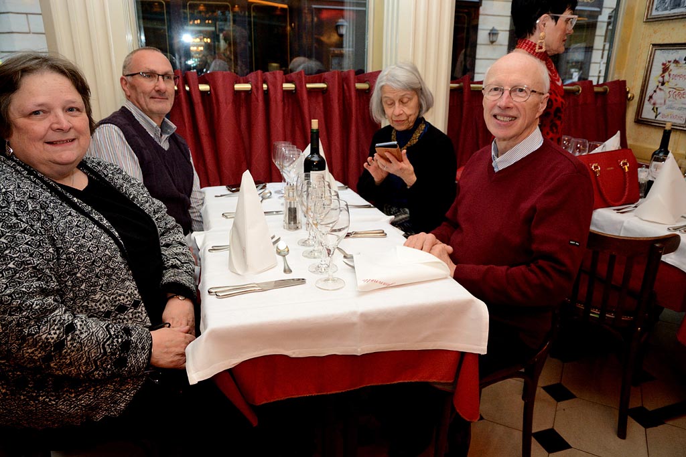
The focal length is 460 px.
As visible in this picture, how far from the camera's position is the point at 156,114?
89.1 inches

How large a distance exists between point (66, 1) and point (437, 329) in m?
2.54

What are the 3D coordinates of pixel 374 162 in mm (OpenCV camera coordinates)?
(158, -329, 2283)

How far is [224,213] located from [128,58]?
1.01 m

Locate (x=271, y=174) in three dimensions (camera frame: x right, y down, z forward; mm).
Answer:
(-472, -354, 3045)

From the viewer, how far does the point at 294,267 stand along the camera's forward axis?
4.52 ft

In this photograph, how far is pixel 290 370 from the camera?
118 cm

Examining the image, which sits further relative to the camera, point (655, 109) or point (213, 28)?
point (655, 109)

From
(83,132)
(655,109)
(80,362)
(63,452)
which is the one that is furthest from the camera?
(655,109)

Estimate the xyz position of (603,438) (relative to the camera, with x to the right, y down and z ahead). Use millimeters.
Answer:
(1054, 850, 1860)

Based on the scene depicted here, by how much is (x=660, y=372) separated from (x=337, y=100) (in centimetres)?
235

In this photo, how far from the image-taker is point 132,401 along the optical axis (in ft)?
4.04

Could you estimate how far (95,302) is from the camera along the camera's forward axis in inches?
48.8

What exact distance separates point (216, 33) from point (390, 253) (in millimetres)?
2352

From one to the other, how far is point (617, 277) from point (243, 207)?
168 cm

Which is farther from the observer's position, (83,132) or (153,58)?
(153,58)

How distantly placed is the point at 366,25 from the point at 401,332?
2720 millimetres

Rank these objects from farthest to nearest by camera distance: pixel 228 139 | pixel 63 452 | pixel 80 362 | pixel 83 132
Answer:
pixel 228 139 → pixel 63 452 → pixel 83 132 → pixel 80 362

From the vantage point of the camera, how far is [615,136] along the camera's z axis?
8.09 ft

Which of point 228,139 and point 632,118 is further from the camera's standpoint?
point 632,118

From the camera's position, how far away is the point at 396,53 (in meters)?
3.09

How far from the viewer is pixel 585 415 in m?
1.99

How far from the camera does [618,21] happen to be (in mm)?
3760
